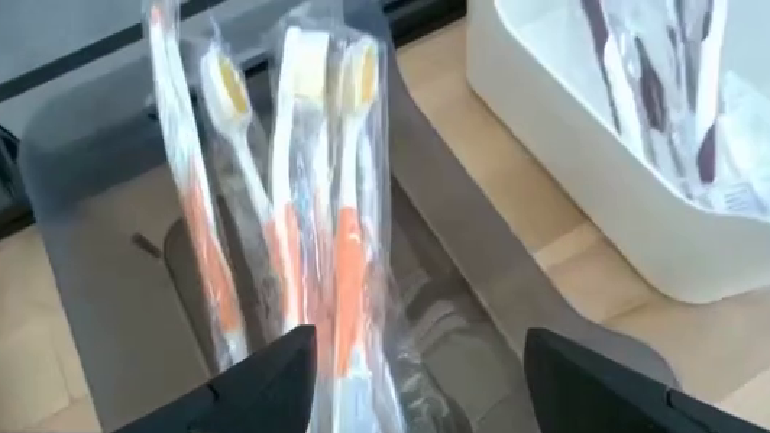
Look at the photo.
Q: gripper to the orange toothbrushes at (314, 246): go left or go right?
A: The orange toothbrushes at (314, 246) is positioned to the gripper's left.
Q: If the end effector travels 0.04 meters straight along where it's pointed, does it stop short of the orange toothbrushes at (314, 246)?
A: Yep.
